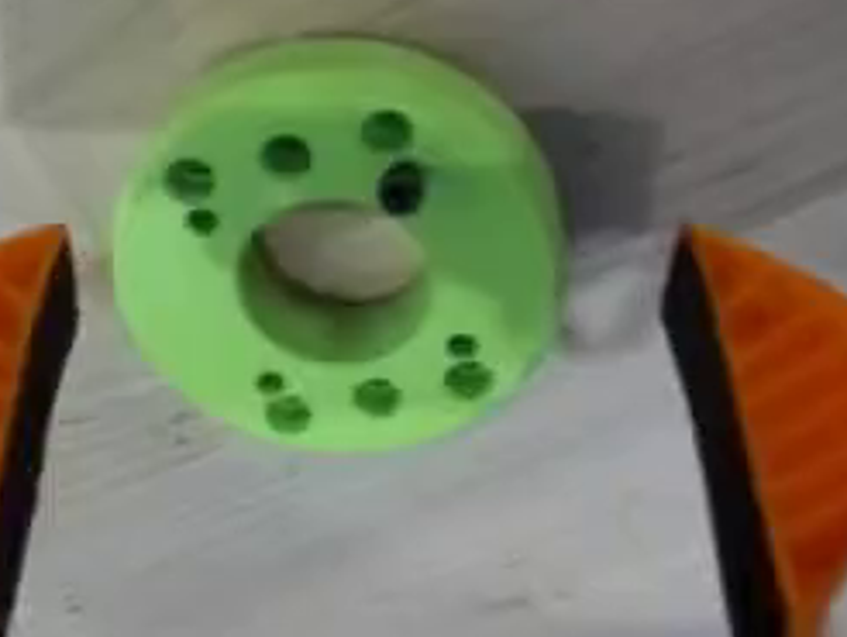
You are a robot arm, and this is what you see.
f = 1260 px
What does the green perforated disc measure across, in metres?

0.085 m.

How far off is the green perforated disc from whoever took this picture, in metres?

0.224 m.

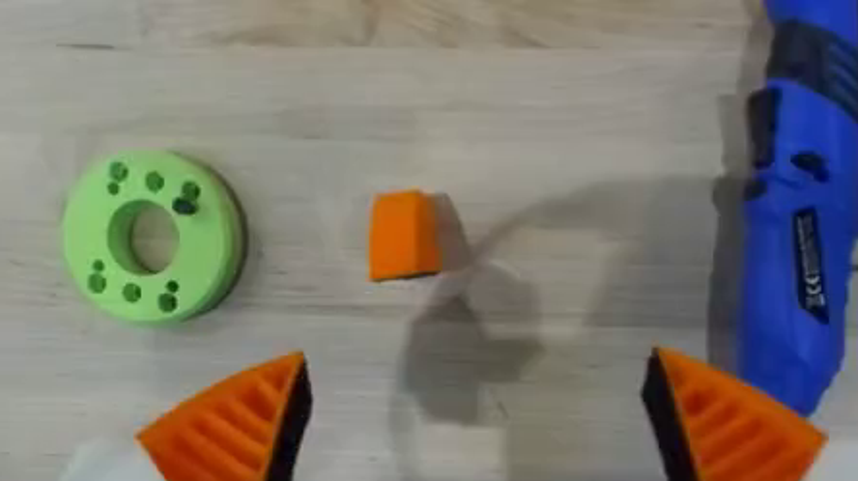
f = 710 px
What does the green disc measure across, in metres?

0.091 m.

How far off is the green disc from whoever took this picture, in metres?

0.353 m.

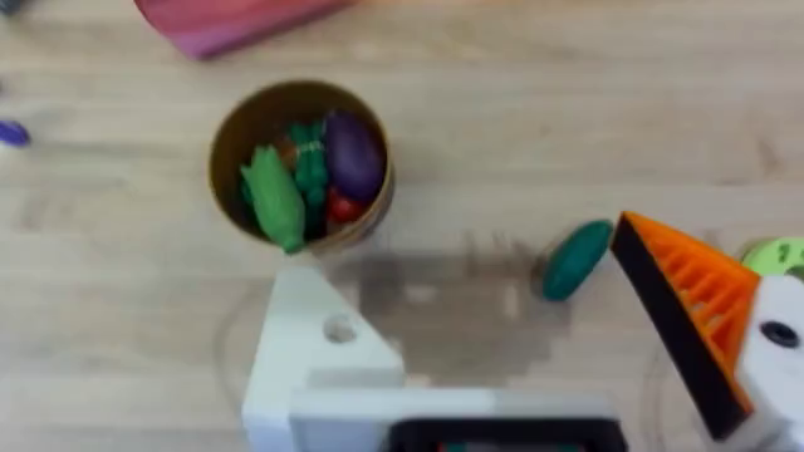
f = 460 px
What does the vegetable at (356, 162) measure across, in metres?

0.044 m.

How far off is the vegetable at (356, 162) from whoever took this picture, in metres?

0.368 m.

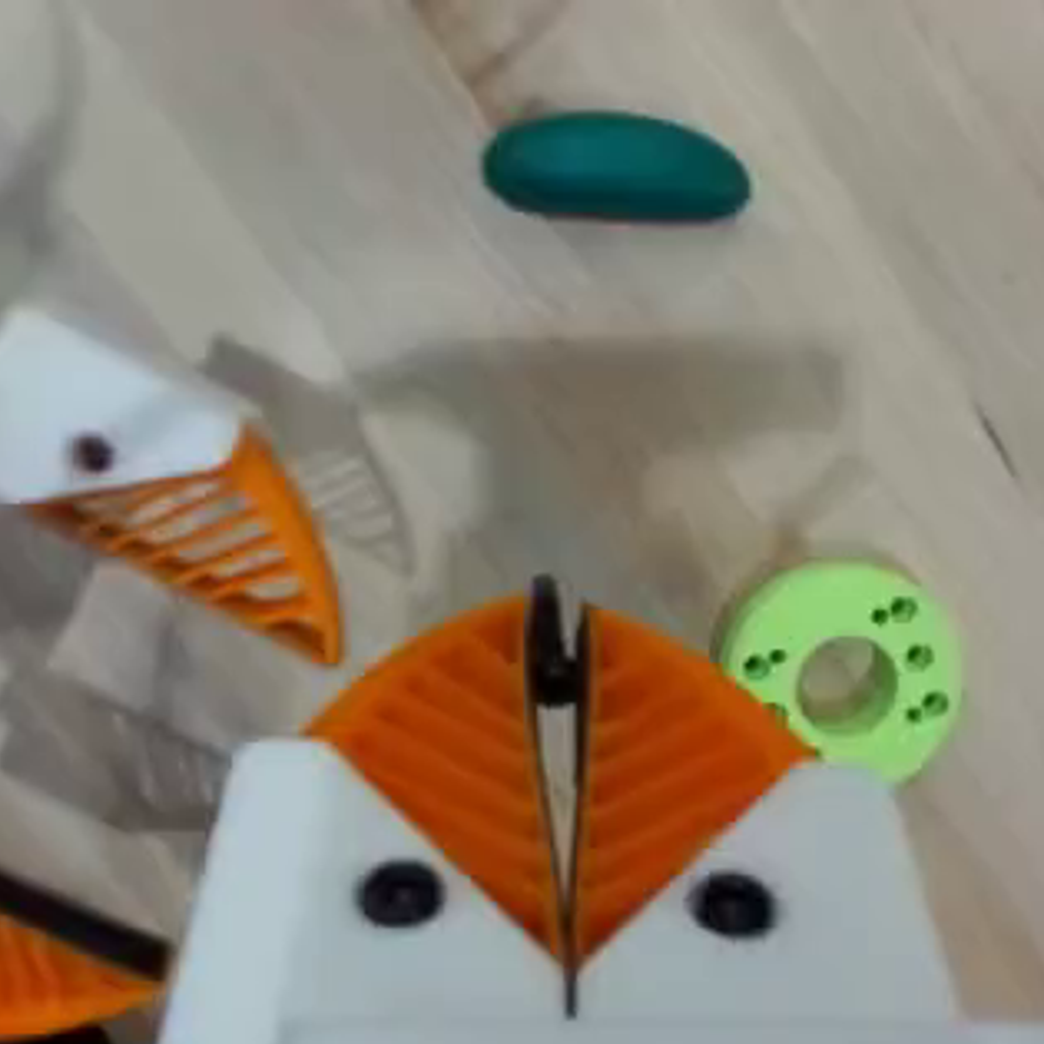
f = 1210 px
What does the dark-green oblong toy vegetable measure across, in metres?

0.033 m.

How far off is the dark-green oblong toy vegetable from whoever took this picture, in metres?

0.397 m.

